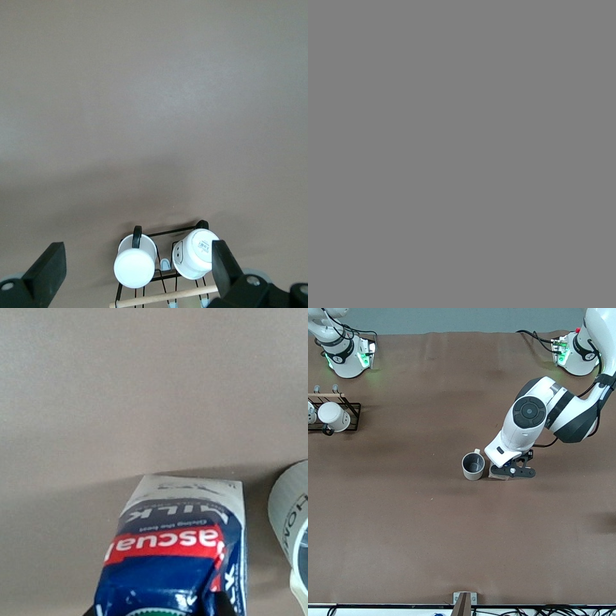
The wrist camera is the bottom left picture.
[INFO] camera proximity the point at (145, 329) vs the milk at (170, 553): the milk at (170, 553)
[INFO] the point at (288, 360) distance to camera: 30.4 centimeters
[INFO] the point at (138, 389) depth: 31.7 centimeters
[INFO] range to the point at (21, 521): 34.6 centimeters
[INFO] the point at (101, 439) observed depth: 32.7 centimeters
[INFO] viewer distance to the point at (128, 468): 33.0 centimeters
